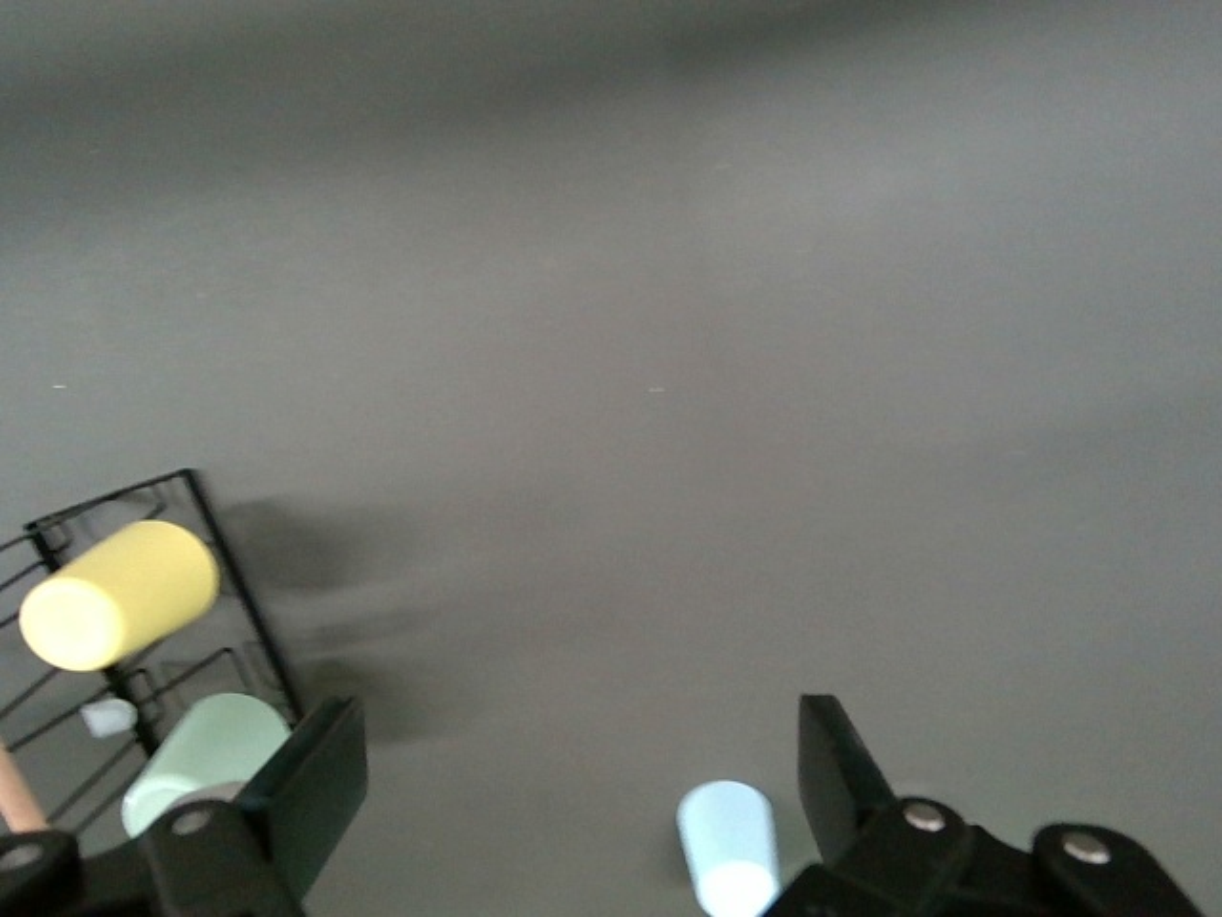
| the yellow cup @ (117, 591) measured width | 68 millimeters |
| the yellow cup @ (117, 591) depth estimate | 422 millimeters |
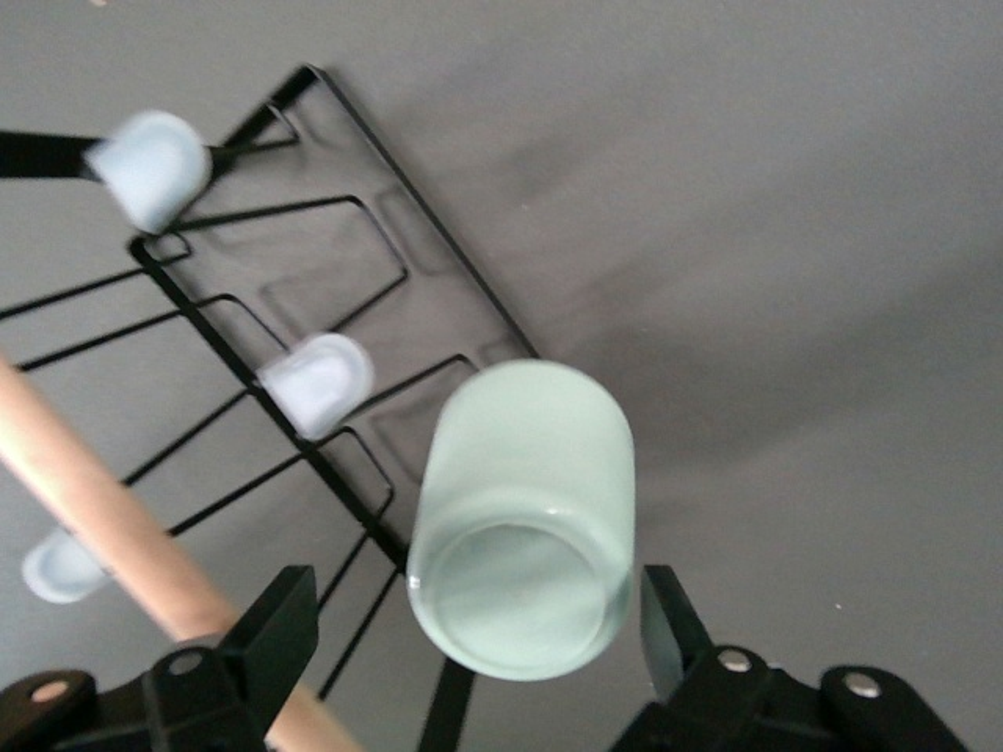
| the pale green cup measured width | 58 millimeters |
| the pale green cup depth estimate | 145 millimeters |
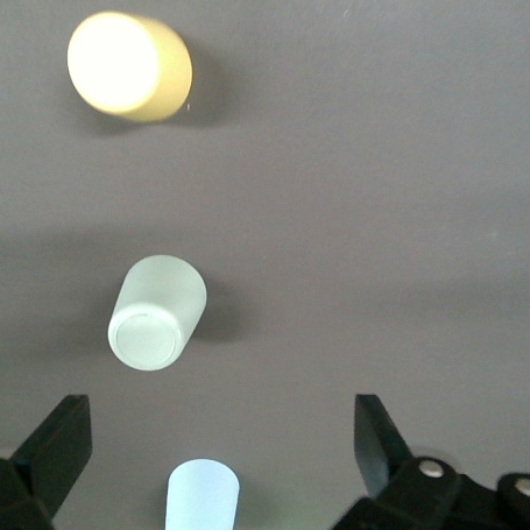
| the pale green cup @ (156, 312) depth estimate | 315 millimeters |
